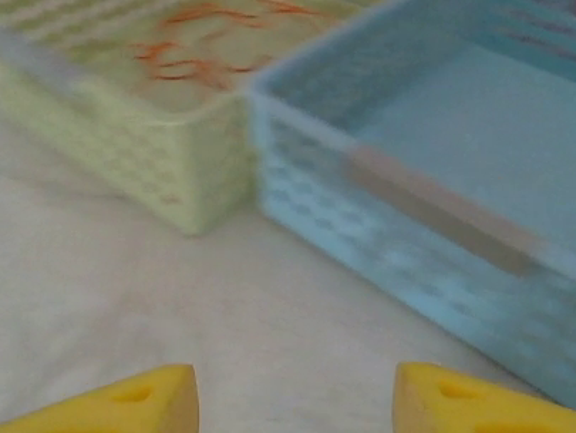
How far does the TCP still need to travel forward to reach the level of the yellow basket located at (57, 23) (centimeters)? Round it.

Approximately 33 centimeters.

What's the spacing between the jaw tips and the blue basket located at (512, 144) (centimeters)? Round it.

Approximately 31 centimeters.

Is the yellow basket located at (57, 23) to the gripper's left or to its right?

Left.

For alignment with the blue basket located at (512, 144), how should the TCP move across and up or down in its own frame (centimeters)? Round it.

14 centimeters right, then 7 centimeters down.

